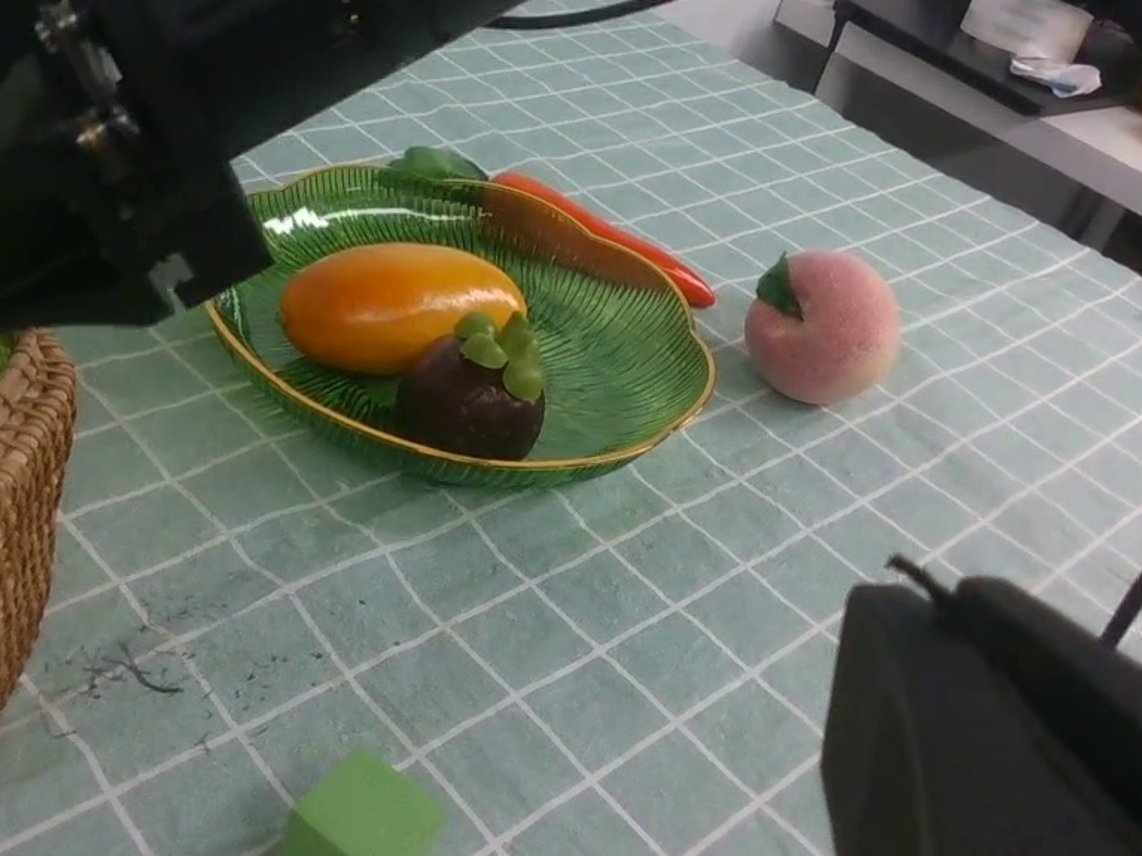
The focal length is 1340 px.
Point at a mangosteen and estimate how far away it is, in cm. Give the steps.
Pixel: (475, 378)
Edge pixels: (398, 386), (542, 386)
Size in pixels = 542 - 398 = 144 px
Physical size ≈ 6.1 cm
Distance from the camera = focal length * physical size / size in pixels = 1340 * 6.1 / 144 = 56.8 cm
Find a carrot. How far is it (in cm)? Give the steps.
Pixel: (700, 296)
Edge pixels: (508, 171), (714, 301)
Size in pixels = sqrt((714 - 508)^2 + (301 - 171)^2) = 244 px
Physical size ≈ 13.2 cm
Distance from the camera = focal length * physical size / size in pixels = 1340 * 13.2 / 244 = 72.5 cm
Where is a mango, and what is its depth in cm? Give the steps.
Pixel: (381, 296)
Edge pixels: (293, 346), (483, 260)
Size in pixels = sqrt((483 - 293)^2 + (346 - 260)^2) = 209 px
Physical size ≈ 9.6 cm
Distance from the camera = focal length * physical size / size in pixels = 1340 * 9.6 / 209 = 61.6 cm
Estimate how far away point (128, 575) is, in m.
0.49
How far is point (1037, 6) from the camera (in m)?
1.24
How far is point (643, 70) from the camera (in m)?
1.05
